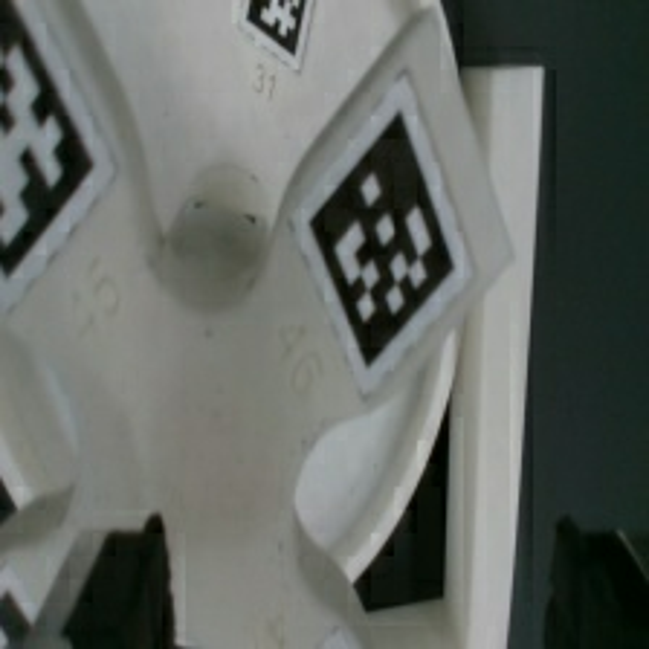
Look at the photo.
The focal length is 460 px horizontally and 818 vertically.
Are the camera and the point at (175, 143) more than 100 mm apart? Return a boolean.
True
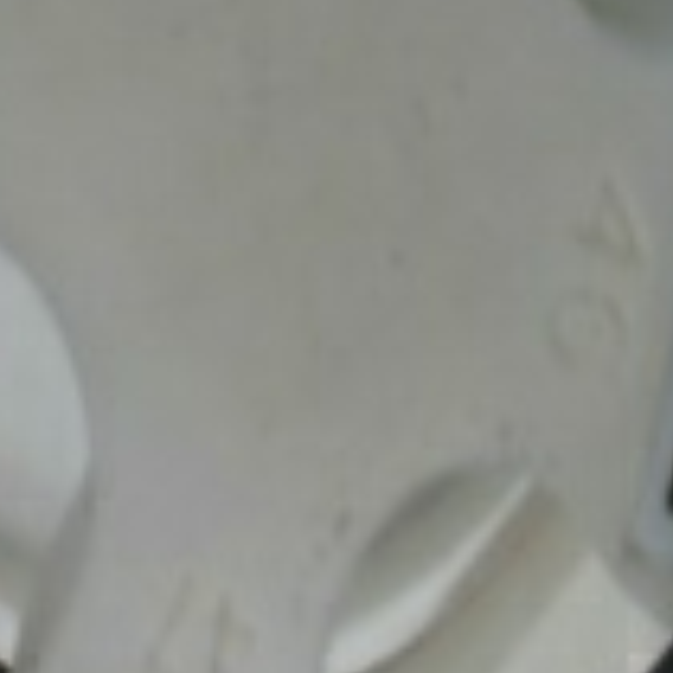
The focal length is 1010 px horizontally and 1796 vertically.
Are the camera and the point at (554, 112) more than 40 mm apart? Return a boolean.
True
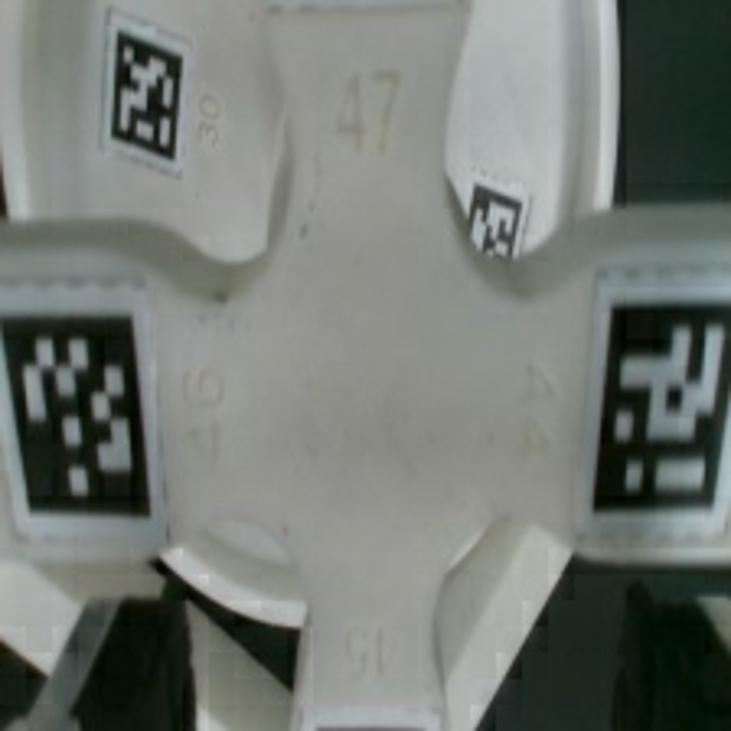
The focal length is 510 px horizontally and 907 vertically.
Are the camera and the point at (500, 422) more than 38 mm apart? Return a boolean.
True
